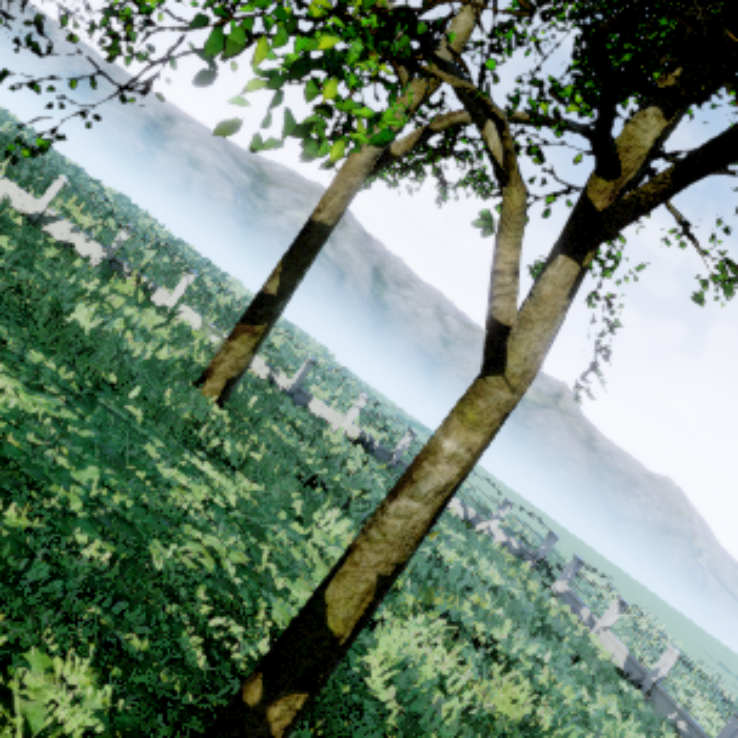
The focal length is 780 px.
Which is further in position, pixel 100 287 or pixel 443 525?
pixel 443 525

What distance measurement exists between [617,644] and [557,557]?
59.1 feet

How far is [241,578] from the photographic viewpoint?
15.3m

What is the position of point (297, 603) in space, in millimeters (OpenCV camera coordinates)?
(-1487, 4431, 16248)

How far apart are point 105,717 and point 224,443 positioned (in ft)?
39.9

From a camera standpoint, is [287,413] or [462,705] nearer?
[462,705]

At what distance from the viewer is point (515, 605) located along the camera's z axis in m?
30.5

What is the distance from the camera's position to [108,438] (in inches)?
651

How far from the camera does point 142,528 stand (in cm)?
1419

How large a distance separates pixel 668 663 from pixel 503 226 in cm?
2731

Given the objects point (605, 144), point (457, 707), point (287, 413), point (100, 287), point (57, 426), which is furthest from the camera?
point (287, 413)

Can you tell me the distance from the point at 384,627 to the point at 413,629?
3.35 feet

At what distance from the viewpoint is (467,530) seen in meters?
37.4

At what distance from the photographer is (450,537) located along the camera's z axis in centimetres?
3044

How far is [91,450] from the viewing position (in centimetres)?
1534

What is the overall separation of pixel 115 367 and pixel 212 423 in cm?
345

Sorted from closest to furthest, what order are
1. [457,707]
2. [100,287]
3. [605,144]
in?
[605,144], [457,707], [100,287]

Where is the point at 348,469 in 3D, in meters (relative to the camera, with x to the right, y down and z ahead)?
(-0.88, 3.44, 29.69)

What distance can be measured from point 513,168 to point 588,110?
376 centimetres

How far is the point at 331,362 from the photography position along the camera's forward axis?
59280 mm

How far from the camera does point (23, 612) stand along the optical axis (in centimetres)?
973

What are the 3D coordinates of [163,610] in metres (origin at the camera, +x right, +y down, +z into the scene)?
(-3.17, 3.54, 12.41)

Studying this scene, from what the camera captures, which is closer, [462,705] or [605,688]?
[462,705]
